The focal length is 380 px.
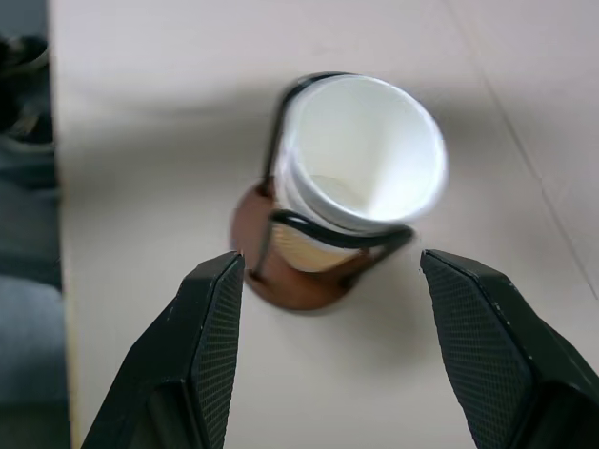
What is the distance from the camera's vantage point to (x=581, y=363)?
0.204 ft

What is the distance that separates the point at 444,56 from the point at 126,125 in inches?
12.66

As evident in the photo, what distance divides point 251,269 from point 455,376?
0.19 metres

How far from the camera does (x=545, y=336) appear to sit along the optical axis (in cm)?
6.6

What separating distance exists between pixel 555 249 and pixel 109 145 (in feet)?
1.26

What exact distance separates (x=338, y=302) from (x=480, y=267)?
0.640 feet

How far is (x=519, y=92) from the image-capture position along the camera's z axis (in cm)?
39.7

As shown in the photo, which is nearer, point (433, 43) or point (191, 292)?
point (191, 292)

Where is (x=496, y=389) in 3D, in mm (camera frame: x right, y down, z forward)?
(36, 30, 69)

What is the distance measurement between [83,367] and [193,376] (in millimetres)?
223

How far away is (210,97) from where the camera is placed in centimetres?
31.8

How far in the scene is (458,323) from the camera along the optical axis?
8.4 centimetres

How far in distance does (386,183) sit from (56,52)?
29.9cm

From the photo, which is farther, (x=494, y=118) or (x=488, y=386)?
(x=494, y=118)

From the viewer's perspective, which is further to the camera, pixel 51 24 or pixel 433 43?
pixel 433 43

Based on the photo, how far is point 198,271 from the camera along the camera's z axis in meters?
0.08

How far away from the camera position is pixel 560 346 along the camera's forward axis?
6.4cm

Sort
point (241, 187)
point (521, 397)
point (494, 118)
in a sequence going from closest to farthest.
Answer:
point (521, 397)
point (241, 187)
point (494, 118)

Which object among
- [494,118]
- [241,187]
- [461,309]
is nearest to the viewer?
[461,309]

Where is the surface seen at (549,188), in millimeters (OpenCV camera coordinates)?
(237, -34, 358)

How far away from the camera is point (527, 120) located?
38.5cm

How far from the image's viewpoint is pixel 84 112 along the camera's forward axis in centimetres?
29.4

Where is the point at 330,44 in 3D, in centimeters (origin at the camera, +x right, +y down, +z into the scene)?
(3.1, -17.8, 37.0)
